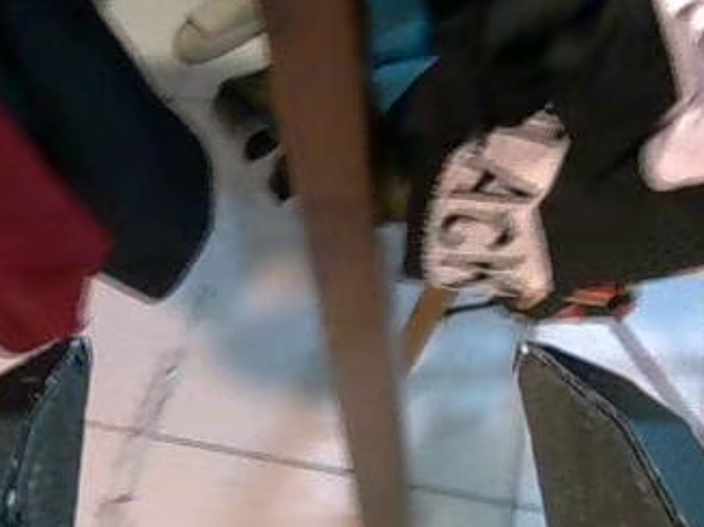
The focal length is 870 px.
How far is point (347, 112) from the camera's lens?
0.433 m

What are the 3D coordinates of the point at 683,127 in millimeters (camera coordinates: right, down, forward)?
(140, -58, 394)

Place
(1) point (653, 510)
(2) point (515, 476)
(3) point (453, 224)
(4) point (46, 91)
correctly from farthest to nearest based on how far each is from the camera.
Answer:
1. (2) point (515, 476)
2. (3) point (453, 224)
3. (4) point (46, 91)
4. (1) point (653, 510)

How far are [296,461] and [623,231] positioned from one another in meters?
0.548

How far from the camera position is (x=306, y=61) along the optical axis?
1.335 ft

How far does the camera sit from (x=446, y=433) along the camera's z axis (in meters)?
0.902

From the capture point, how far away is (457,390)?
935 millimetres

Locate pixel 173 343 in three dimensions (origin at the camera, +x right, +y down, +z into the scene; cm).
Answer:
(-20.9, 9.2, 100.3)

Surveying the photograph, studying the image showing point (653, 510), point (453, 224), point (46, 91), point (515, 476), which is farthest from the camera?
point (515, 476)

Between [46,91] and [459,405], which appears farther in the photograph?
[459,405]

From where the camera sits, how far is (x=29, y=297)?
0.399 metres

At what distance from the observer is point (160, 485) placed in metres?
0.885

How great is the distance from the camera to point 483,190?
453 mm

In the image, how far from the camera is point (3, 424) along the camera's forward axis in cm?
8.2

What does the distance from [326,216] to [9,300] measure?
0.587 feet

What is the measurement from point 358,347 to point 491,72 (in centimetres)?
21.7

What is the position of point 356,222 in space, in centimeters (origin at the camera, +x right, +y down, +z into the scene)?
(0.1, -2.3, 49.3)

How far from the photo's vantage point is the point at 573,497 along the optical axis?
103 millimetres

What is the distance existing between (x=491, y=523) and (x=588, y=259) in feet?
1.562

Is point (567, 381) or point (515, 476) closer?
point (567, 381)

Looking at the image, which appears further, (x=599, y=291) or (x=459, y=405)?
(x=459, y=405)

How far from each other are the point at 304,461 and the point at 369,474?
0.197 m
